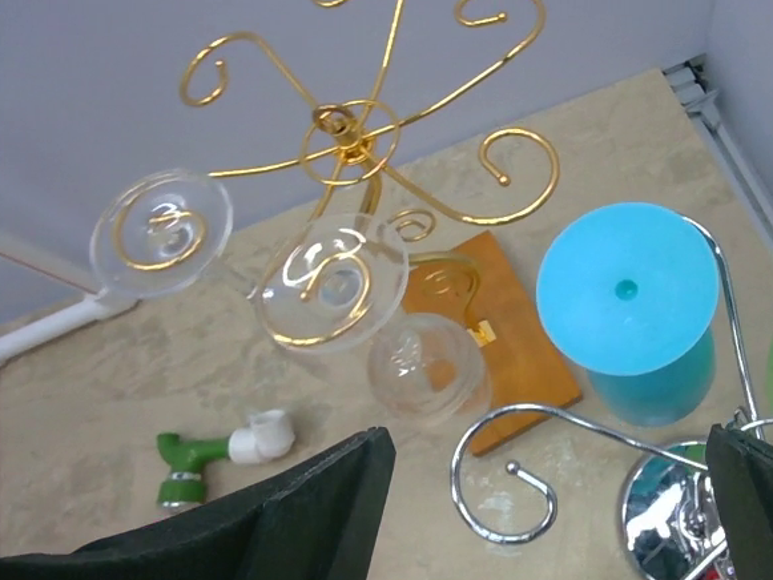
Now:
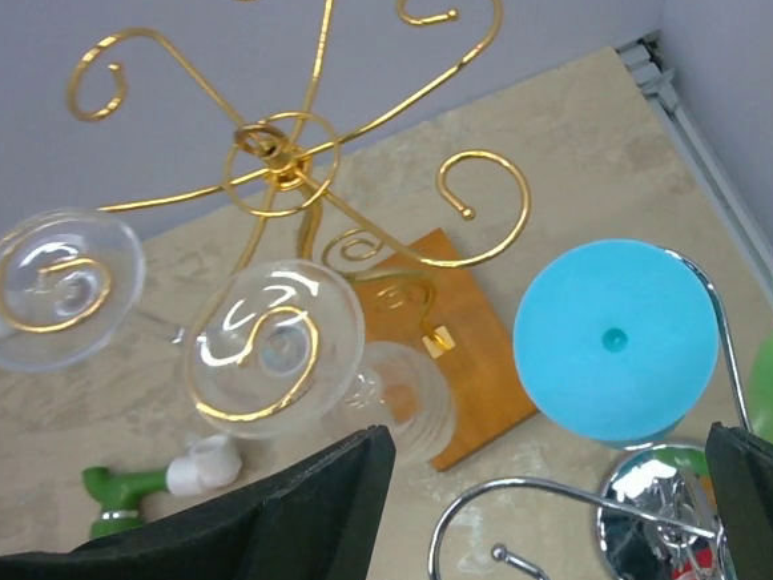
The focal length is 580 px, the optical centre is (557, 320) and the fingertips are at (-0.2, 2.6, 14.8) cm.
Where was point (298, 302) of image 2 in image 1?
[356, 249]
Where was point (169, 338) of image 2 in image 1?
[245, 295]
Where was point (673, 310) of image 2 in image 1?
[681, 265]
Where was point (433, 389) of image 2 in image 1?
[470, 362]
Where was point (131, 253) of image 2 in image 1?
[222, 208]
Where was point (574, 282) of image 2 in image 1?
[593, 239]
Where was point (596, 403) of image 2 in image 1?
[606, 344]
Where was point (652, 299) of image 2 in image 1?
[663, 256]
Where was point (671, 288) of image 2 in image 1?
[680, 246]
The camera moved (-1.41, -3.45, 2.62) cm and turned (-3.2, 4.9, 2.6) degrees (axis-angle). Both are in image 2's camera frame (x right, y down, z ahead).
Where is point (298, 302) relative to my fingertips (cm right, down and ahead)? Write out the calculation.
Same point in image 1: (356, 249)
Lens distortion: small
Corrected for the turn = (356, 249) rotated by (3.2, -4.9, -2.6) degrees = (293, 224)
Disparity in y = 224 − 302 = -78 px
Pixels from centre = 224 − 320 = -96 px
Depth = (focal length × move down − pixels from centre × move ahead) / disparity = (580 × (-3.45) − (-96) × 2.62) / (-78) = (-2001 − (-251.52)) / (-78) = -1749.48 / (-78) = 22.4 cm
Right of the camera = (x − centre x) × depth / focal length = (298 − 557) × 22.4 / 580 = -10.0 cm
Down from the camera = (y − centre y) × depth / focal length = (302 − 320) × 22.4 / 580 = -0.7 cm
Offset = (right, down, depth) − fingertips = (-10.0, -0.7, 22.4) − (-0.2, 2.6, 14.8) = (-9.8, -3.3, 7.6) cm
If I closed now, would that point be between the fingertips? no
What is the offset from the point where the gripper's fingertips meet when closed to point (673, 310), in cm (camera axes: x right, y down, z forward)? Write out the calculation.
Same point in image 1: (681, 265)
Lens distortion: small
Corrected for the turn = (681, 265) rotated by (3.2, -4.9, -2.6) degrees = (627, 229)
Disparity in y = 229 − 310 = -81 px
Pixels from centre = 229 − 320 = -91 px
Depth = (focal length × move down − pixels from centre × move ahead) / disparity = (580 × (-3.45) − (-91) × 2.62) / (-81) = (-2001 − (-238.42)) / (-81) = -1762.58 / (-81) = 21.8 cm
Right of the camera = (x − centre x) × depth / focal length = (673 − 557) × 21.8 / 580 = 4.4 cm
Down from the camera = (y − centre y) × depth / focal length = (310 − 320) × 21.8 / 580 = -0.4 cm
Offset = (right, down, depth) − fingertips = (4.4, -0.4, 21.8) − (-0.2, 2.6, 14.8) = (4.6, -3.0, 7.0) cm
If I closed now, would that point be between the fingertips? no
